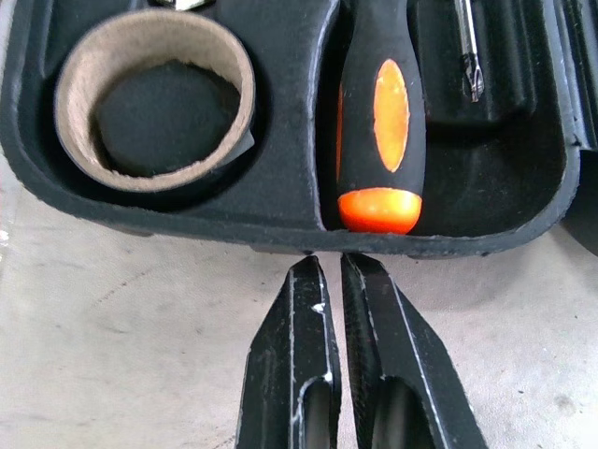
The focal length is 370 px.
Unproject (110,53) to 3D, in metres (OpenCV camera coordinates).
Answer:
(-0.060, -0.055, 0.118)

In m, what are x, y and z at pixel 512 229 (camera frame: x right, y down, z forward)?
(0.057, 0.001, 0.095)

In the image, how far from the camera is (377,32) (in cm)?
10.8

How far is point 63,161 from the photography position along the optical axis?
4.45 inches

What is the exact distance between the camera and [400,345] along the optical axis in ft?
0.206

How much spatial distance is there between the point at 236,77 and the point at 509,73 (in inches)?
3.32

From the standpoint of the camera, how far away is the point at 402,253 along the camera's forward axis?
93 millimetres

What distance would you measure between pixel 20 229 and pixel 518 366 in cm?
17.7

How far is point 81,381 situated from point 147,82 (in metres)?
0.100

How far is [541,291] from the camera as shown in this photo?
0.125m

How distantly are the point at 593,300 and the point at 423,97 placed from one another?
0.300ft

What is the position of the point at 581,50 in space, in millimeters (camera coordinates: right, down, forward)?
(85, -51, 107)

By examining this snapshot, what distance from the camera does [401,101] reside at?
103 millimetres

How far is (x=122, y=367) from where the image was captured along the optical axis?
0.121 metres

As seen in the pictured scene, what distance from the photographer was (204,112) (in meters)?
0.115

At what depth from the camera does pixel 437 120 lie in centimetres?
11.3

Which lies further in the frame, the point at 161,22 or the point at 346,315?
the point at 161,22

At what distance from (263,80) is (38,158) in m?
0.071

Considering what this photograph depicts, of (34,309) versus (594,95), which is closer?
(594,95)
